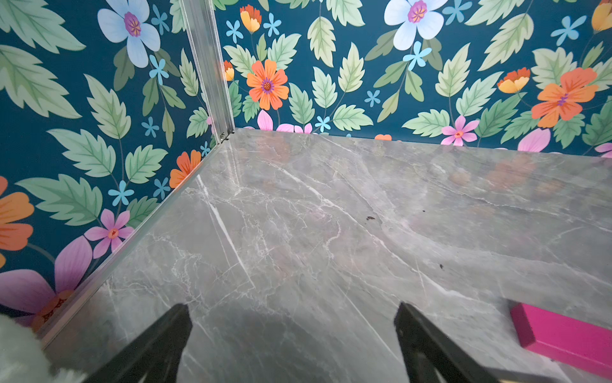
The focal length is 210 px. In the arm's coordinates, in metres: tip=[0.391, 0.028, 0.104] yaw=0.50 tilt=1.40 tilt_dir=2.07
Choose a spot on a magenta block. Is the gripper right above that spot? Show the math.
Magenta block: at (536, 322)
Spot straight below the gripper: (299, 381)
Gap right in the picture ≈ 0.179 m
Gap up in the picture ≈ 0.027 m
Picture right, in the arm's axes = (cos(yaw), sin(yaw)) = (cos(0.50), sin(0.50)) = (0.878, 0.479)
Picture up, in the arm's axes = (-sin(yaw), cos(yaw)) = (-0.479, 0.878)
Move = gap right × picture right + gap up × picture up = 0.179 × (0.878, 0.479) + 0.027 × (-0.479, 0.878) = (0.144, 0.109) m
Target = tip + move = (0.391, 0.028) + (0.144, 0.109) = (0.535, 0.137) m
Length of the move = √(0.144² + 0.109²) = 0.181 m
Lined up (within 0.02 m)? 0.181 ≥ 0.02, so no
